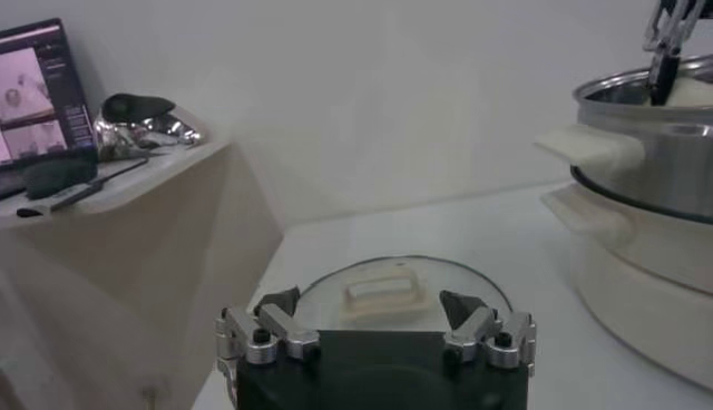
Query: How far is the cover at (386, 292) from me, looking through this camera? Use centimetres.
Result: 40.9 cm, roughly.
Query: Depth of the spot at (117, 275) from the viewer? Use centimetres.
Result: Around 85.2 cm.
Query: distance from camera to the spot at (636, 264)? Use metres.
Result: Depth: 0.290 m.
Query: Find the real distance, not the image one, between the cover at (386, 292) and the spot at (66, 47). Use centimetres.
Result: approx 72.6 cm
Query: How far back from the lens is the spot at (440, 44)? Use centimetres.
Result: The spot at (440, 44) sits about 62.2 cm away.
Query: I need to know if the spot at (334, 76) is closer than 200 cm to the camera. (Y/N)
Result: Y
